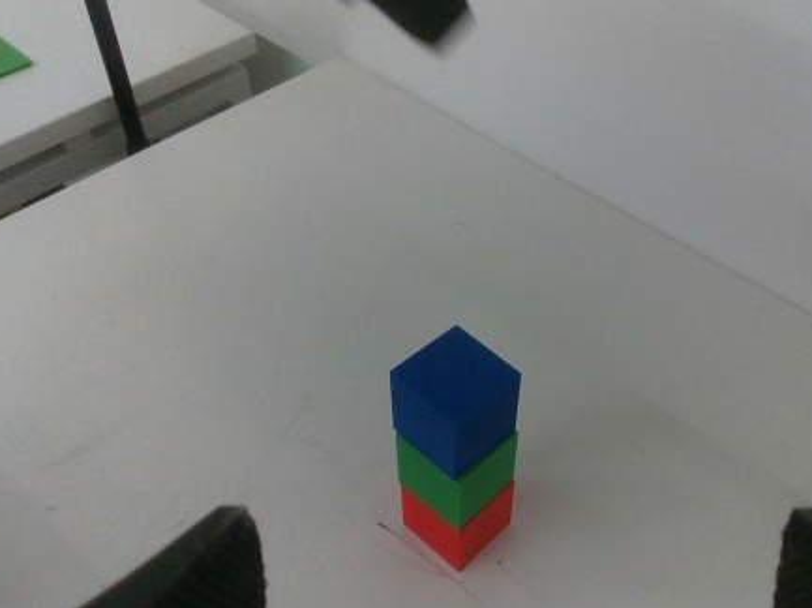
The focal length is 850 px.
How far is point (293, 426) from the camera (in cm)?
60.6
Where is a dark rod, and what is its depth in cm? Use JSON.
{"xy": [135, 122], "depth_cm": 87.1}
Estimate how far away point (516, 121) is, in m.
0.815
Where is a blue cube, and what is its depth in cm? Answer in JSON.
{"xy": [456, 385], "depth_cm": 43.7}
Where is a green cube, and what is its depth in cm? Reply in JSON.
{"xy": [456, 498], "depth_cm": 46.9}
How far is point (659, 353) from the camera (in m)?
0.665
